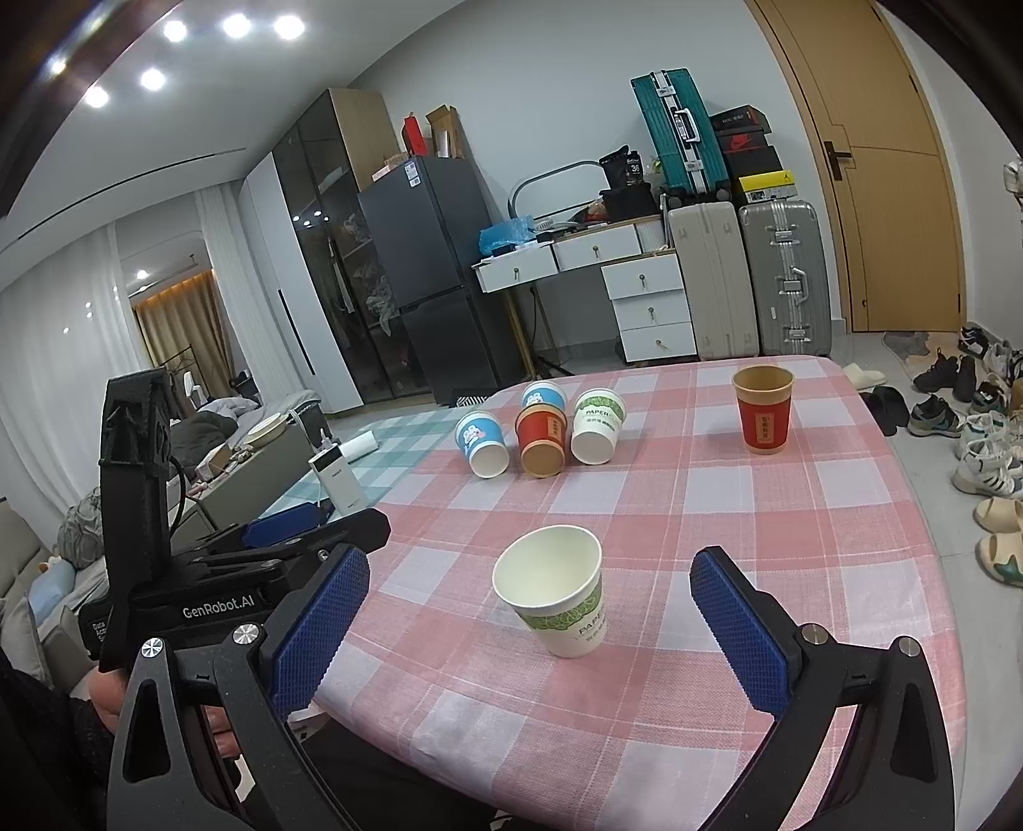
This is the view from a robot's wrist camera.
the blue cup near (x=481, y=443) measured width (metres) ... 0.060
the white cup near (x=596, y=427) measured width (metres) ... 0.061
distance from the red cup near (x=542, y=442) to the white cup near (x=596, y=427) (metres) ... 0.069
distance from camera to the red cup near (x=542, y=442) (metres) ... 0.480
